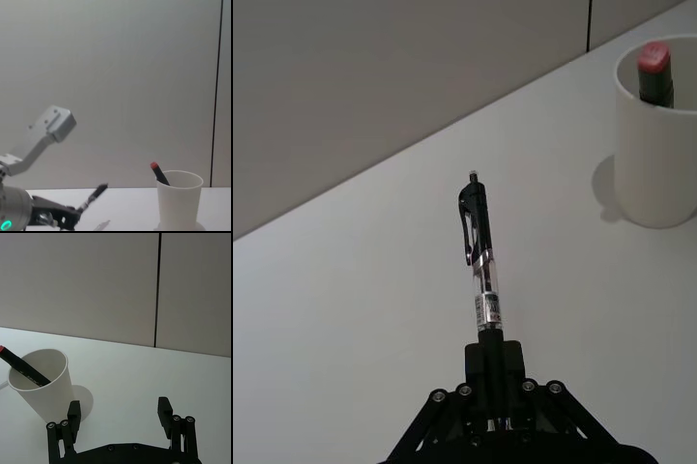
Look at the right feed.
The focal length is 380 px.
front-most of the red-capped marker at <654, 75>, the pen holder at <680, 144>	The red-capped marker
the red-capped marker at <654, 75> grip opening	0.016m
